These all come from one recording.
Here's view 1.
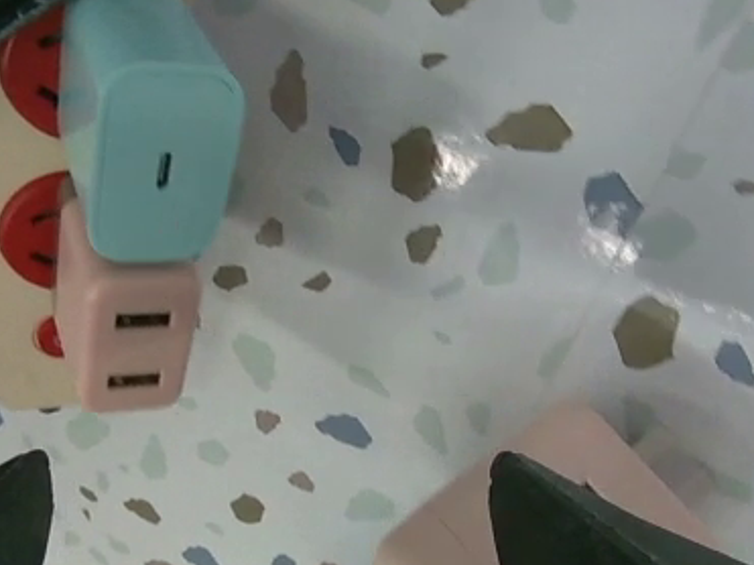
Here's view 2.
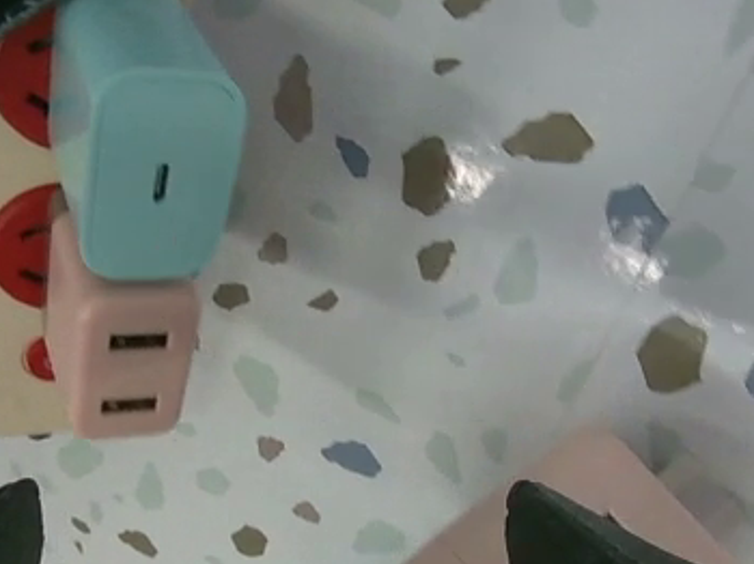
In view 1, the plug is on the left.
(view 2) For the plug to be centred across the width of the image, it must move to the right.
